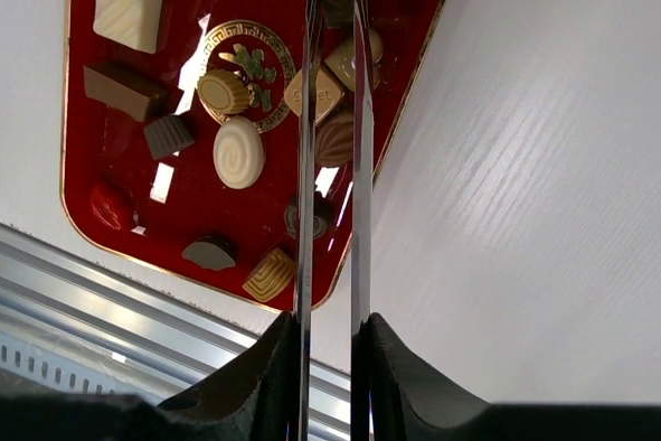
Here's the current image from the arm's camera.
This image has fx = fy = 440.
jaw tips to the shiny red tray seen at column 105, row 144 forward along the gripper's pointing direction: 13cm.
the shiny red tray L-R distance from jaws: Left by 13cm.
